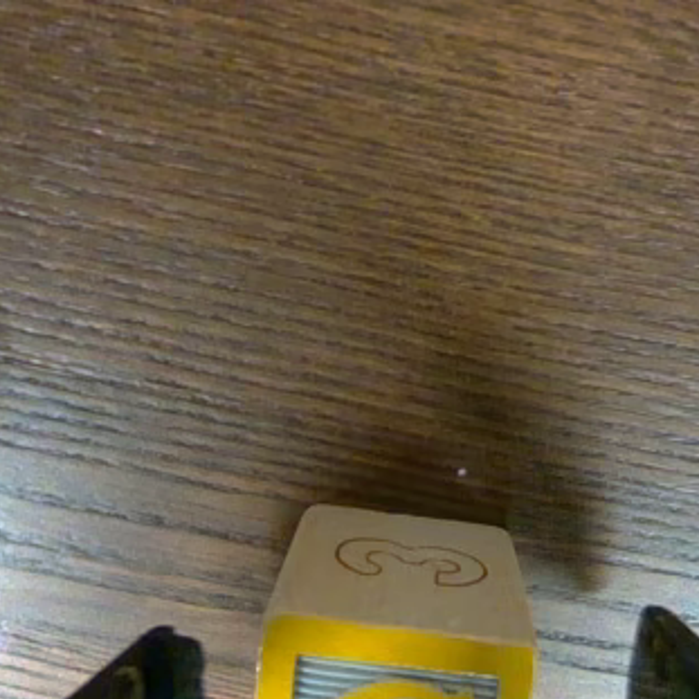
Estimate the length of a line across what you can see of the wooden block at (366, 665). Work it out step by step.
Actual size: about 2.9 cm
Edges: (261, 653), (531, 685)
Size in the image = sqrt((531 - 261)^2 + (685 - 653)^2) = 272 px
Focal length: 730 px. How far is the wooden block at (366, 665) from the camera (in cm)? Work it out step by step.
Distance = focal length * actual size / size in the image = 730 * 2.9 / 272 = 7.8 cm
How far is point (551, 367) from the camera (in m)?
0.100
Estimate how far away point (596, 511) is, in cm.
10.5
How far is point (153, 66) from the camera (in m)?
0.093
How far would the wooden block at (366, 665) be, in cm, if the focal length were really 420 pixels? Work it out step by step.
Distance = focal length * actual size / size in the image = 420 * 2.9 / 272 = 4.5 cm
